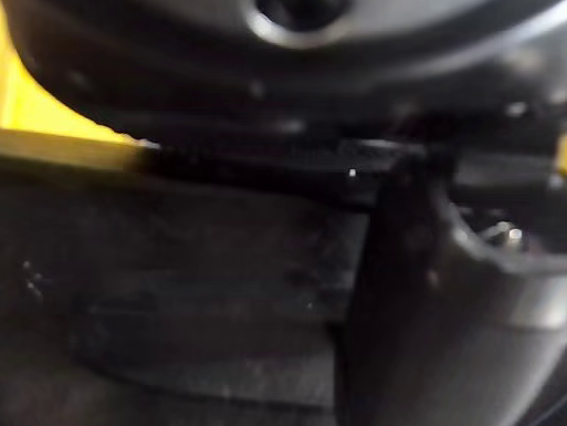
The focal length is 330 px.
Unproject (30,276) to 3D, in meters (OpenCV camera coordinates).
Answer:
(-0.070, 0.018, 0.092)

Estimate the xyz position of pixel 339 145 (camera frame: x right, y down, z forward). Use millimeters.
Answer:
(11, -12, 62)

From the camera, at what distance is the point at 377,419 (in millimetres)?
68

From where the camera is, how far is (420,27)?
49 mm

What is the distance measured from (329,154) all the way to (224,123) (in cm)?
2.1

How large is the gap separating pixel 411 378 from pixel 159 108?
2.57 inches

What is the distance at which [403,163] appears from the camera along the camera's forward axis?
63 millimetres

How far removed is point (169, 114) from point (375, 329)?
0.181 ft

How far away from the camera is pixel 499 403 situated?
57 mm

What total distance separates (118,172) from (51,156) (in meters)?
0.02

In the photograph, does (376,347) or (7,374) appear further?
(7,374)

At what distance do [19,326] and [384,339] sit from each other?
0.328 feet

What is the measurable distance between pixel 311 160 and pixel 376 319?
0.115 feet

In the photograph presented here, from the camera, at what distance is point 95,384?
94 millimetres

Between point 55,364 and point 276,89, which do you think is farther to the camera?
point 55,364

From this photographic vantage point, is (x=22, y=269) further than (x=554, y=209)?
Yes

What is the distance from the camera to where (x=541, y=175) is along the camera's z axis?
0.05m

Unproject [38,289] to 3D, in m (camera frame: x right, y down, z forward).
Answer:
(-0.068, 0.021, 0.092)

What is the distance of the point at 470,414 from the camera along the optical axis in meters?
0.06

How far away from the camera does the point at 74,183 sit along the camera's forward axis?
0.265 feet

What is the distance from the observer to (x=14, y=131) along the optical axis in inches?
3.76
